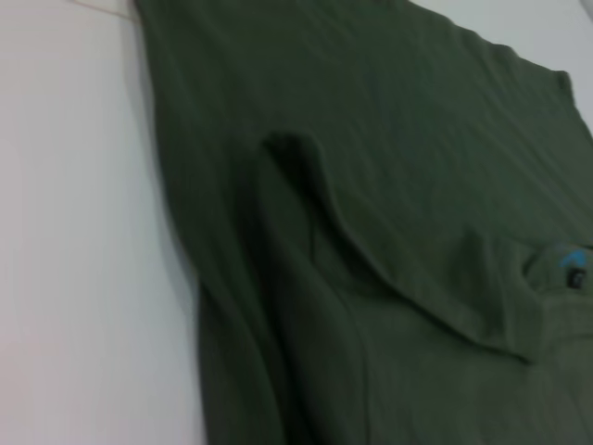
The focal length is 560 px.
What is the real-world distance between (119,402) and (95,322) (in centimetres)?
3.0

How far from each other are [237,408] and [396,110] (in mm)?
256

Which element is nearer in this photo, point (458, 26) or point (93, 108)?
point (93, 108)

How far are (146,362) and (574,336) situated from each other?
29.3 centimetres

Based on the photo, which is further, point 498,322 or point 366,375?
point 498,322

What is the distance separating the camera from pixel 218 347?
8.71 inches

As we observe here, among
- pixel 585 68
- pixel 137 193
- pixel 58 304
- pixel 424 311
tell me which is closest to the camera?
pixel 58 304

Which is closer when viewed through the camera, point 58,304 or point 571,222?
point 58,304

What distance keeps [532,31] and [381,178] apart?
450 millimetres

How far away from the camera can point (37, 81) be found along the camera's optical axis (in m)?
0.242

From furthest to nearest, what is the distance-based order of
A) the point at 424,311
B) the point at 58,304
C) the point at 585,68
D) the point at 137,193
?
1. the point at 585,68
2. the point at 424,311
3. the point at 137,193
4. the point at 58,304

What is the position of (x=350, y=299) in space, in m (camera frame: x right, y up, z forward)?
(0.030, -0.036, 0.277)

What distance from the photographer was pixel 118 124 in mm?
254

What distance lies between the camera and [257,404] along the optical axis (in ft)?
0.700

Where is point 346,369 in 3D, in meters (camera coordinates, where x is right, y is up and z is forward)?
(0.024, -0.060, 0.236)

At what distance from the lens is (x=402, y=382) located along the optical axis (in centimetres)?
26.5

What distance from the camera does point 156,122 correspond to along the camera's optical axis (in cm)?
26.6

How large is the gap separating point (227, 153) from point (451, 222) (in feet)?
0.535

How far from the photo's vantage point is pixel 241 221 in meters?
0.255

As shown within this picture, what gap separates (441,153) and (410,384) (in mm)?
192

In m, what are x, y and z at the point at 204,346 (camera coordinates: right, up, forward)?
(-0.033, -0.047, 0.220)

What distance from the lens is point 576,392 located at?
342mm

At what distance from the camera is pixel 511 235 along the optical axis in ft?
1.300
